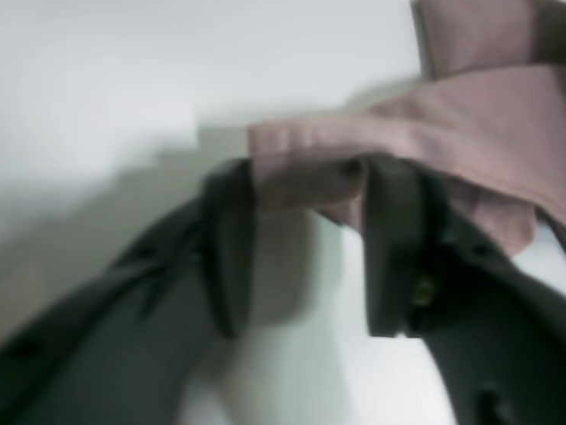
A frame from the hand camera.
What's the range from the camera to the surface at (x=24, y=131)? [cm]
11.8 centimeters

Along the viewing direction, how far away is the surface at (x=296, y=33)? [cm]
16.7 centimeters

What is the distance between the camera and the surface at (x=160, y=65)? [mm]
141 millimeters

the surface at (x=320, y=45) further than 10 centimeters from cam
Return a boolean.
True

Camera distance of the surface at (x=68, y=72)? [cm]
12.8 centimeters

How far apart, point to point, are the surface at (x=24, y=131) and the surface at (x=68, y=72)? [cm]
2.3 centimeters

